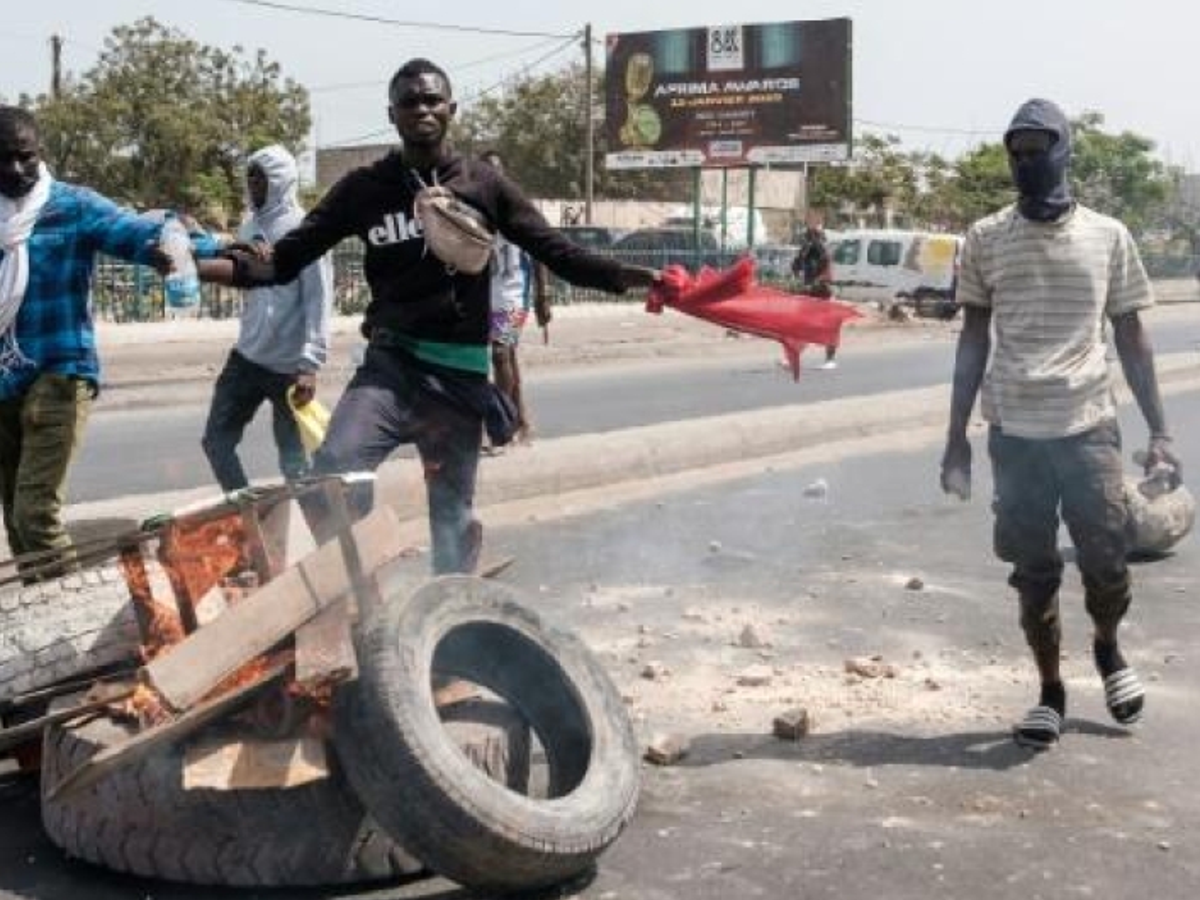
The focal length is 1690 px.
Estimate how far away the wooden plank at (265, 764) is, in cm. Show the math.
Opposite edges: (182, 768), (328, 760)
Real size ≈ 30.9 cm
Size in the image = √((328 − 182)² + (768 − 760)²) = 146 px
Depth = focal length × real size ÷ size in the image = 1690 × 30.9 ÷ 146 = 357.7 cm
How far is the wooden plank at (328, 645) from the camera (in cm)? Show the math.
Opposite edges: (330, 605), (330, 676)
Real size ≈ 15.2 cm
Size in the image = 676 − 605 = 71 px
Depth = focal length × real size ÷ size in the image = 1690 × 15.2 ÷ 71 = 361.8 cm
